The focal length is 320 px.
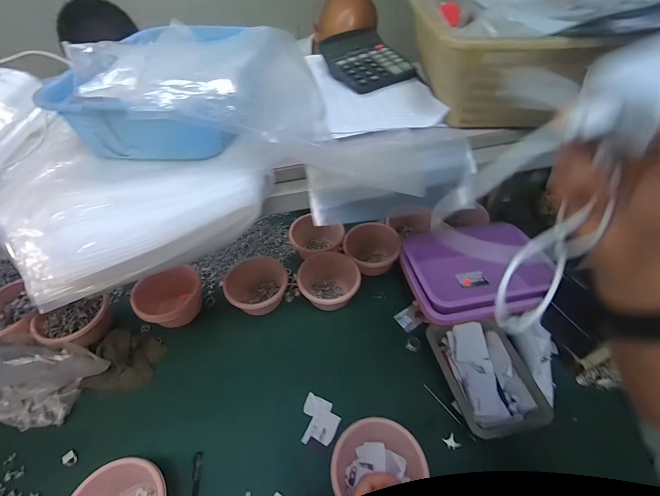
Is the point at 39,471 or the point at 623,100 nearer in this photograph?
the point at 623,100

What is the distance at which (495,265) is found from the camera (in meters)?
0.75

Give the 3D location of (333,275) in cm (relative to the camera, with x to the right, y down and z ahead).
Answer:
(0.9, 6.9, 80.0)

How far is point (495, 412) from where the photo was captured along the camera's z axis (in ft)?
1.95

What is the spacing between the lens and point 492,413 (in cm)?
59.2

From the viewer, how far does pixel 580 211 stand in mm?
215

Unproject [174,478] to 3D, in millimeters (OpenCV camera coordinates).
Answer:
(-302, 447, 615)

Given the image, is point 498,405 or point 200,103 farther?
point 498,405

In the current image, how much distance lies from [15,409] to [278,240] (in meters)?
0.65

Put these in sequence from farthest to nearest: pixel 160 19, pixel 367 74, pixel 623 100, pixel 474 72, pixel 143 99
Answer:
1. pixel 160 19
2. pixel 367 74
3. pixel 474 72
4. pixel 143 99
5. pixel 623 100

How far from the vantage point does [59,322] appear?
671mm

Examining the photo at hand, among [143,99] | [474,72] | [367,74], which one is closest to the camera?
[143,99]

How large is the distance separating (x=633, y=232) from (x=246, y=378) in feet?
2.51

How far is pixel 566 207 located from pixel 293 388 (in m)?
0.71

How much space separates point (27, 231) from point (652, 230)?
0.52 m

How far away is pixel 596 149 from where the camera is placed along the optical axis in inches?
7.49

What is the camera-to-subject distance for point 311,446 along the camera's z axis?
1.935 ft

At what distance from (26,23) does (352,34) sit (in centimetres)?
191.0

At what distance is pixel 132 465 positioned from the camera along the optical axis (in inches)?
19.85

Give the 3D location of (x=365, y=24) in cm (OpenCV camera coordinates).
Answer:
(9.7, -61.7, 87.4)

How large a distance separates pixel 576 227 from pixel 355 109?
1.070ft

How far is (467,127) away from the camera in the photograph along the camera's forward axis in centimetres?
43.0

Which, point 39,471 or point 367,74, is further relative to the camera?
point 39,471
